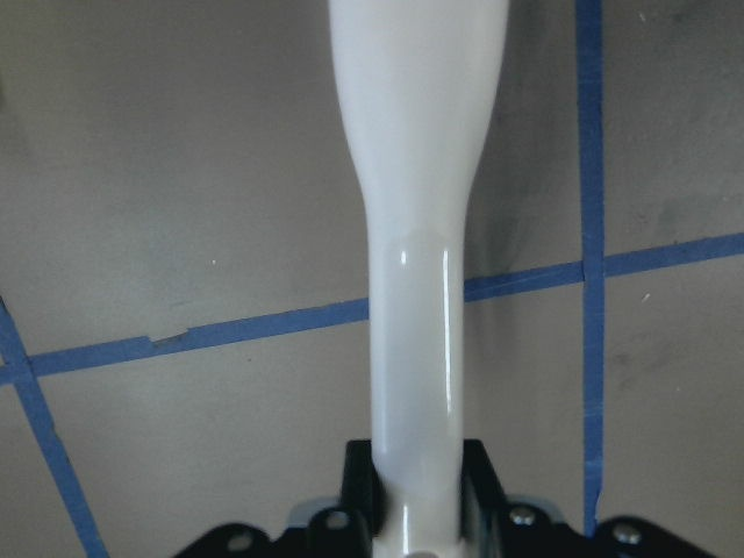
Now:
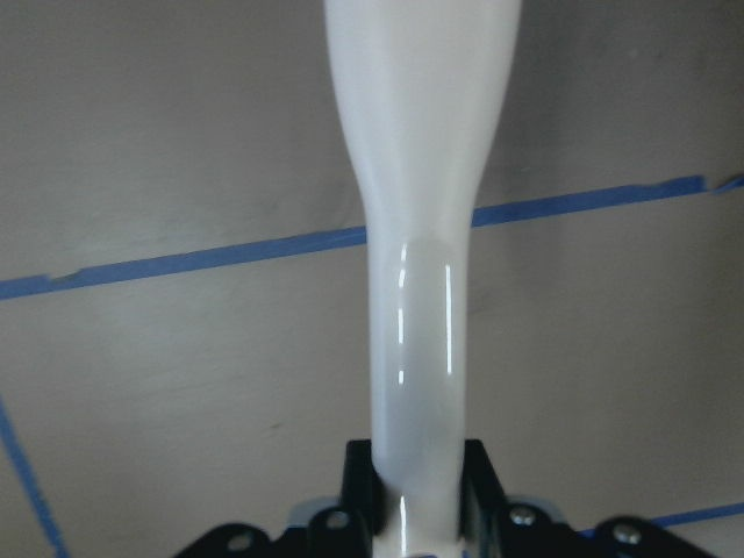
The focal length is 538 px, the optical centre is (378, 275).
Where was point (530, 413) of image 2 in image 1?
[697, 480]
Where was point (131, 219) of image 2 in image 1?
[258, 267]
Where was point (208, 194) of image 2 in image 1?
[354, 236]
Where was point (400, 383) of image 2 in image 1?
moved
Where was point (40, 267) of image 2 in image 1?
[140, 330]
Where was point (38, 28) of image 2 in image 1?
[163, 33]
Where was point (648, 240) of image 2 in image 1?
out of view
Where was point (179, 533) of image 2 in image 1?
out of view
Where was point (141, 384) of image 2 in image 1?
[251, 465]
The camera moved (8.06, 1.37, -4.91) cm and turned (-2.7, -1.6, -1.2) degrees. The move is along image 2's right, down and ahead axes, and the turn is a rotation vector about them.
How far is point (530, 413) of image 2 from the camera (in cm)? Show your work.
Match in image 1: (697, 480)
Lens distortion: small
Corrected for the turn = (697, 480) rotated by (2.7, 1.6, 1.2) degrees = (708, 461)
Parallax in x = 708 - 530 = 178 px
Pixels from centre = 708 - 378 = 330 px
Depth = (focal length * move right - pixels from centre * move ahead) / parallax = (538 * 8.06 - 330 * (-4.91)) / 178 = (4336.28 - (-1620.3)) / 178 = 5956.58 / 178 = 33.5 cm
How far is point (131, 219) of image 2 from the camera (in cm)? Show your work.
Match in image 1: (258, 267)
Lens distortion: small
Corrected for the turn = (258, 267) rotated by (2.7, 1.6, 1.2) degrees = (274, 239)
Parallax in x = 274 - 131 = 143 px
Pixels from centre = 274 - 378 = -104 px
Depth = (focal length * move right - pixels from centre * move ahead) / parallax = (538 * 8.06 - (-104) * (-4.91)) / 143 = (4336.28 - 510.64) / 143 = 3825.64 / 143 = 26.8 cm
